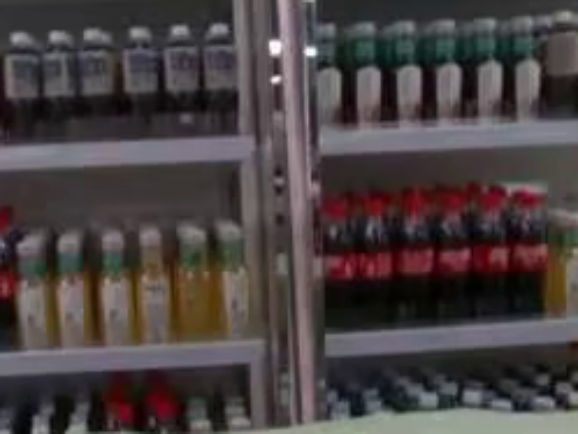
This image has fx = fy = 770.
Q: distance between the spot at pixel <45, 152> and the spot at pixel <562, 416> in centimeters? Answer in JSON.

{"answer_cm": 91}

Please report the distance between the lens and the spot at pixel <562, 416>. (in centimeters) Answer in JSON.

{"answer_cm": 69}

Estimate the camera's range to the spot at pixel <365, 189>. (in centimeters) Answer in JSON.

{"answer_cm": 172}

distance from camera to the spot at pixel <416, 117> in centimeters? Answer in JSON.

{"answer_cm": 145}

